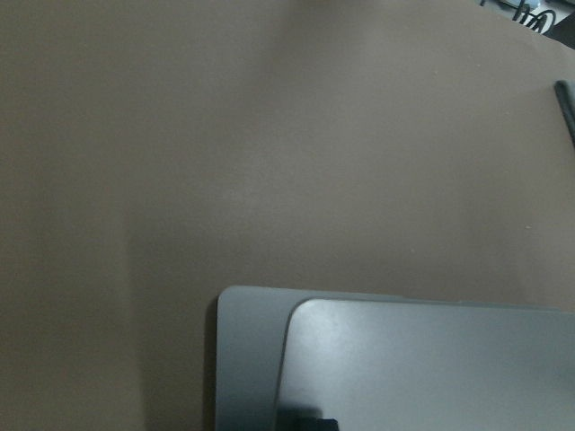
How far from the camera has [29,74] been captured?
217mm

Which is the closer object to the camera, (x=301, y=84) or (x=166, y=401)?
(x=166, y=401)

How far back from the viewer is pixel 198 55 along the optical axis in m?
0.270

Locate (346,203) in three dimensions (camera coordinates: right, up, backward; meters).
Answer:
(0.041, 0.010, -0.291)

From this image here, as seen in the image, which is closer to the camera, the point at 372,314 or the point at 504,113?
the point at 372,314

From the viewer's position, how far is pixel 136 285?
0.211 m

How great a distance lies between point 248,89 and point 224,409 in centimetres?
19.6

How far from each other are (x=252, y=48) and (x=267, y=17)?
0.114ft

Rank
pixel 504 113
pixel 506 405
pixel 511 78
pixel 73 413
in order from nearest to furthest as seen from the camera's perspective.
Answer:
pixel 73 413
pixel 506 405
pixel 504 113
pixel 511 78

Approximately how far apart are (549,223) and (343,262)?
0.252 m

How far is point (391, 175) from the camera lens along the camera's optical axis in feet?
1.048

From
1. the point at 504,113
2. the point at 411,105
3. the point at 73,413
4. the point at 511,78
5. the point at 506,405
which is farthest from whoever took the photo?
the point at 511,78

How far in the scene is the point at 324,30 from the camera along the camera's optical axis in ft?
1.095

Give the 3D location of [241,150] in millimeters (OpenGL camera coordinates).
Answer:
(-29, 42, -264)

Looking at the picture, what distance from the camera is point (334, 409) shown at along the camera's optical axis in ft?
0.761

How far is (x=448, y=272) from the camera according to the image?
0.317 meters

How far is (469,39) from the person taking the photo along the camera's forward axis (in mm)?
433

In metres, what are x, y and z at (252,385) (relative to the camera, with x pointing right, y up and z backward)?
(-0.018, -0.087, -0.216)

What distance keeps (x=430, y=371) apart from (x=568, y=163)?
32.1 centimetres

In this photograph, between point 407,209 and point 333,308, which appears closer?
point 333,308

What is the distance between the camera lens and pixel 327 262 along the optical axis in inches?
10.55

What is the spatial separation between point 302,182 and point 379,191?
0.066m

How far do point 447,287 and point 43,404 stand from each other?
26.2 centimetres
